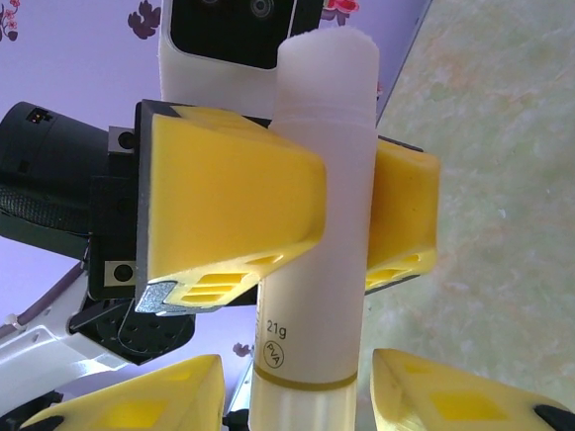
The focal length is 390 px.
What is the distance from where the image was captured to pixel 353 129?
0.078m

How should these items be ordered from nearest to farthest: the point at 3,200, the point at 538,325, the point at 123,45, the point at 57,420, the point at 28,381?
the point at 57,420 < the point at 3,200 < the point at 28,381 < the point at 538,325 < the point at 123,45

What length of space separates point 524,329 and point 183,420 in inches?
13.91

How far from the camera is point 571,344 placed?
0.966 ft

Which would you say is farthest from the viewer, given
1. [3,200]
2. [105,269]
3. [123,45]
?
[123,45]

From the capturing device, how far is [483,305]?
372 millimetres

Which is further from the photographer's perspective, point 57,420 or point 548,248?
point 548,248

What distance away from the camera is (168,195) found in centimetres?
7.3

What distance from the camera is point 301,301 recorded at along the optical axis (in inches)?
3.05

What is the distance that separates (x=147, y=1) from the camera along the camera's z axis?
59.1 centimetres

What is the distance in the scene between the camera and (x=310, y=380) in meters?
0.078

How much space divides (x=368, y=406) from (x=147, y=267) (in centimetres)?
46.8

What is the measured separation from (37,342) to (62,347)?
2.0cm

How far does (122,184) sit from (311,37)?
0.261 ft

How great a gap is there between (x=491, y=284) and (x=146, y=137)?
0.377 metres

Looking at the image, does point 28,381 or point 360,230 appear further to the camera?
point 28,381

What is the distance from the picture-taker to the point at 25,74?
57.0cm

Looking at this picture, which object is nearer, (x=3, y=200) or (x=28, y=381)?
(x=3, y=200)

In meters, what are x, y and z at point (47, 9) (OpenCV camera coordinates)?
(-0.349, -0.299, 0.557)

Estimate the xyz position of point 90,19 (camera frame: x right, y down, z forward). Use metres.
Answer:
(-0.295, -0.294, 0.575)

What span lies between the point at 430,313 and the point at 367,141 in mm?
396

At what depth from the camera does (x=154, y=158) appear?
2.94 inches

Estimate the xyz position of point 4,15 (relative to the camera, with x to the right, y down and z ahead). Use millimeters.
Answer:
(-401, -284, 545)
